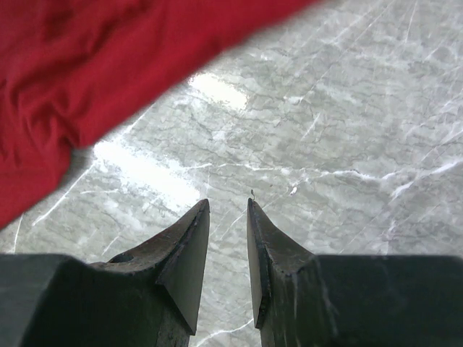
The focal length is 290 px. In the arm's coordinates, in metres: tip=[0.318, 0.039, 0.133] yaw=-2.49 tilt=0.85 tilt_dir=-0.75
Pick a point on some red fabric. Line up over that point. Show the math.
Red fabric: pixel (84, 61)
Going straight down, the gripper lands at: (258, 185)
Gap right in the picture ~ -0.175 m
Gap up in the picture ~ 0.125 m
Picture right, in the arm's axes = (cos(yaw), sin(yaw)) = (cos(-2.49), sin(-2.49)) = (-0.795, -0.606)
Picture up, in the arm's axes = (-sin(yaw), cos(yaw)) = (0.606, -0.795)
Move = gap right * picture right + gap up * picture up = -0.175 * (-0.795, -0.606) + 0.125 * (0.606, -0.795) = (0.215, 0.007) m
Target = tip + move = (0.318, 0.039) + (0.215, 0.007) = (0.533, 0.046) m
Distance to move = sqrt(0.215**2 + 0.007**2) = 0.215 m
Lined up to begin with (within 0.02 m)? 0.215 >= 0.02, so no
